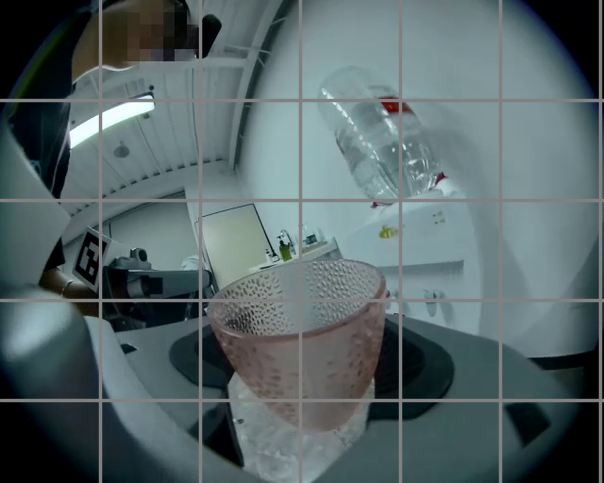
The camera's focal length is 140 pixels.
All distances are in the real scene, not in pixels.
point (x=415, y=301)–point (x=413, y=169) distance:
289 mm
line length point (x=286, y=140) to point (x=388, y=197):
1071 mm
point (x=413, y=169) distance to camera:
246 mm
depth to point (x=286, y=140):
1024 mm
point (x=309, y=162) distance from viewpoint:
902 mm
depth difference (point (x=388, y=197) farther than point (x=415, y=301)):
62 mm
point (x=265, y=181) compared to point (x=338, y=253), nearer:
point (x=338, y=253)
